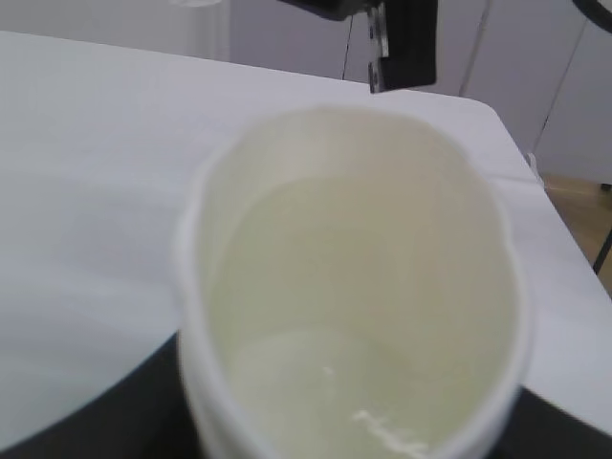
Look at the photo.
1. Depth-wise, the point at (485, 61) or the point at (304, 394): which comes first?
point at (304, 394)
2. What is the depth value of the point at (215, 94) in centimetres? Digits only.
42.1
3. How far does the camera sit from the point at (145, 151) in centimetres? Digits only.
31.5
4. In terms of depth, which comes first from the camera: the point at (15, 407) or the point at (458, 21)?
point at (15, 407)
